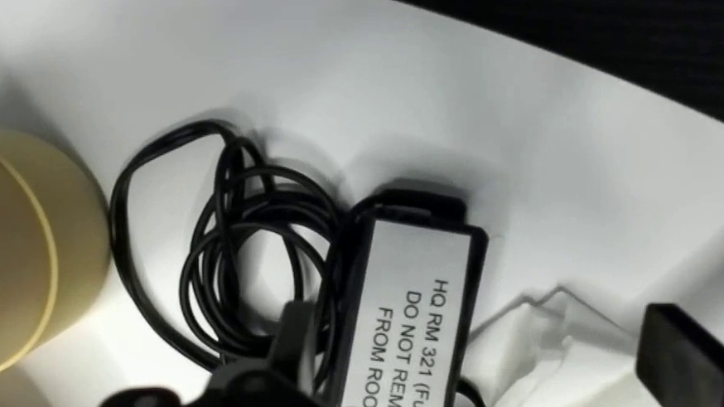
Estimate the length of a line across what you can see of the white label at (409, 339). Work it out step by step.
Real span ≈ 4.1 cm
Edges: (355, 330), (454, 348)
Apparent span = sqrt((454 - 355)^2 + (348 - 330)^2) = 101 px
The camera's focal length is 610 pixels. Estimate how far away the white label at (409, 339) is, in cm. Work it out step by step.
Distance from the camera = focal length * real span / apparent span = 610 * 4.1 / 101 = 24.8 cm
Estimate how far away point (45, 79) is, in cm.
25.4
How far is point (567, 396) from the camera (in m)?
0.267
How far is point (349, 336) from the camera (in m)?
0.235
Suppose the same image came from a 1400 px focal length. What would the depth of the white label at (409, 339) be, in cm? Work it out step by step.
Distance from the camera = focal length * real span / apparent span = 1400 * 4.1 / 101 = 56.8 cm
